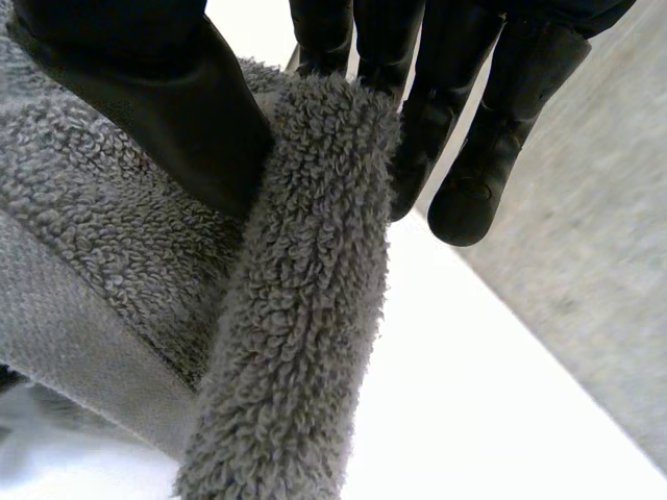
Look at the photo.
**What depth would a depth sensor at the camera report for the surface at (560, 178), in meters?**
0.601 metres.

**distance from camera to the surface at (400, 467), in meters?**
0.339 metres.

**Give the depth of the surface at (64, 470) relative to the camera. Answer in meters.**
0.230 metres.

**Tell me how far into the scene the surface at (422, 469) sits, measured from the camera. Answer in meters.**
0.348 metres.

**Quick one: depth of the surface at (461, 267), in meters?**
0.691 metres.

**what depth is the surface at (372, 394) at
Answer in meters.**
0.383 metres.

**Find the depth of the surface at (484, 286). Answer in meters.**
0.682 metres.

